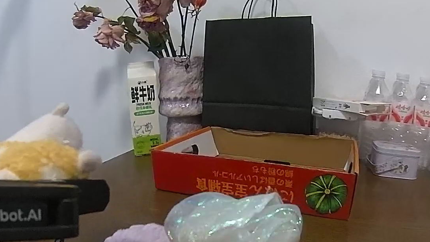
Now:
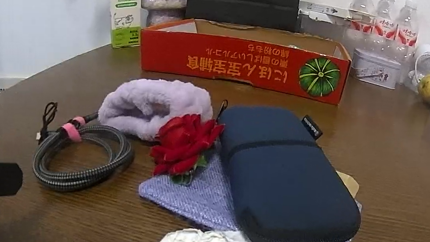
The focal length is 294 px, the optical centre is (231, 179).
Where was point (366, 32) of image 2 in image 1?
[383, 121]
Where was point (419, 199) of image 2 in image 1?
out of view
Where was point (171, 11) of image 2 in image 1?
[188, 118]
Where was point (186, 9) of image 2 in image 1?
[202, 115]
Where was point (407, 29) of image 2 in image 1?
[425, 110]
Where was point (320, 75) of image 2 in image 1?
[327, 192]
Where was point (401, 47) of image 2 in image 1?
[420, 130]
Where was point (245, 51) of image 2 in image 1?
[250, 173]
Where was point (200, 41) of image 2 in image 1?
[206, 163]
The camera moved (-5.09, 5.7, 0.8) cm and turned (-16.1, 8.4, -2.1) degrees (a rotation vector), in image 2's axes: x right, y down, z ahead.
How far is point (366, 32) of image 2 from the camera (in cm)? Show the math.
Same point in image 1: (383, 121)
Lens distortion: too large to triangulate
Depth by eye ≈ 57.3 cm
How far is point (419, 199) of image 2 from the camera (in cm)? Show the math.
Same point in image 1: out of view, so can't triangulate
Depth by eye ≈ 23.1 cm
